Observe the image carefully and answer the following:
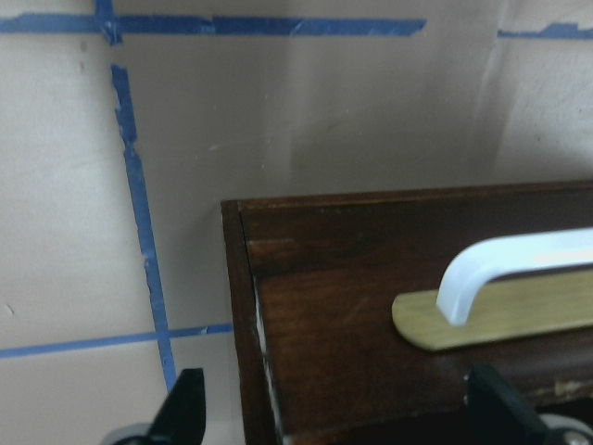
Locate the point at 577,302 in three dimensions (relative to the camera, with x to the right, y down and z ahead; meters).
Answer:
(0.141, 0.040, 0.216)

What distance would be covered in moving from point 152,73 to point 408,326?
0.648ft

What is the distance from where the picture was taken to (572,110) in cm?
32.0

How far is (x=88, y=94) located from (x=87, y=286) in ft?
0.47

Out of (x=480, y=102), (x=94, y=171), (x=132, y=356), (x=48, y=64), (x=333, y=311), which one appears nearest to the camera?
(x=333, y=311)

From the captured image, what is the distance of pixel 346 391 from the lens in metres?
0.18

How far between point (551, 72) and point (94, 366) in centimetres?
41.8

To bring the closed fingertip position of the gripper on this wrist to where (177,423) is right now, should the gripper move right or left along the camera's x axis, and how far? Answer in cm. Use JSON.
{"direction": "left", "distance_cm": 4.5}

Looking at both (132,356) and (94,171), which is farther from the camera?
(132,356)

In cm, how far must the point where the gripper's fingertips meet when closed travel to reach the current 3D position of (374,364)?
4.1

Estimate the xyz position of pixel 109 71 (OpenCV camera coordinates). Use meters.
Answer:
(-0.107, -0.086, 0.243)

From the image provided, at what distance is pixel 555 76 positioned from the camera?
30.2cm

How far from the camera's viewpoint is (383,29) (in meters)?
0.26

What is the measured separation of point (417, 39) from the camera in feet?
0.88

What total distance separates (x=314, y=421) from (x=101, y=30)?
0.22 meters

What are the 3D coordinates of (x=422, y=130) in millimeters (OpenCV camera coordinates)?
(87, -66, 303)

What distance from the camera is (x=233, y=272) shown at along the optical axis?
0.766 feet

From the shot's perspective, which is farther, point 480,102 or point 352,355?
point 480,102

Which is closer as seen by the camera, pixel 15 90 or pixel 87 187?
pixel 15 90

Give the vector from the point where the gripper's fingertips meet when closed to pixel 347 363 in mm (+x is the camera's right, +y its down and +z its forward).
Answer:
(9, 5, 32)

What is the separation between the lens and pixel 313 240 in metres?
0.26

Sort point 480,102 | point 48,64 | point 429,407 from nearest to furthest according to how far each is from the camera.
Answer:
point 429,407 → point 48,64 → point 480,102

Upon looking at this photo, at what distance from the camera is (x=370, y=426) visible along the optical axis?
0.557ft

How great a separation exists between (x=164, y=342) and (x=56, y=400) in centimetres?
11.0

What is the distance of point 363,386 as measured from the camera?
0.18m

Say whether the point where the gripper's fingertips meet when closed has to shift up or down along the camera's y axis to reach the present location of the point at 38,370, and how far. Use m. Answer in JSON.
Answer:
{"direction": "down", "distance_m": 0.061}
